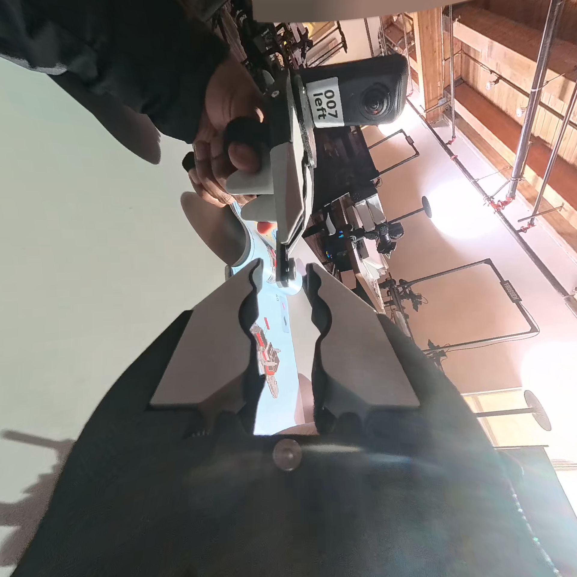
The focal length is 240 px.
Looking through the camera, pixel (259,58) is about 104.3 inches away.
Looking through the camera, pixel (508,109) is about 150.5 inches away.
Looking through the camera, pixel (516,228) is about 143.1 inches away.
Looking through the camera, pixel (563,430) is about 103.6 inches away.
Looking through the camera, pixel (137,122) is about 9.0 inches away.
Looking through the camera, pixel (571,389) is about 106.8 inches away.
